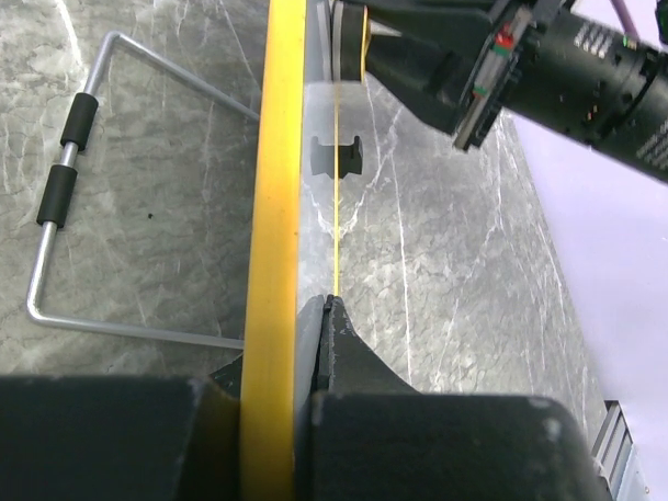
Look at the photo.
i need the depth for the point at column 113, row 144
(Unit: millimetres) Approx. 212 millimetres.
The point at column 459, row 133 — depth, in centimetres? Approx. 25.4 centimetres.
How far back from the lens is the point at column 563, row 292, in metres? Approx. 0.639 metres.
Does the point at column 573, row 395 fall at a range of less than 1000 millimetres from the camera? Yes.
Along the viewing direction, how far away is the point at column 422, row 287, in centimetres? Approx. 37.4 centimetres.
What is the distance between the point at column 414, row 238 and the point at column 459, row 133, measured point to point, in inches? Approx. 5.6 inches.
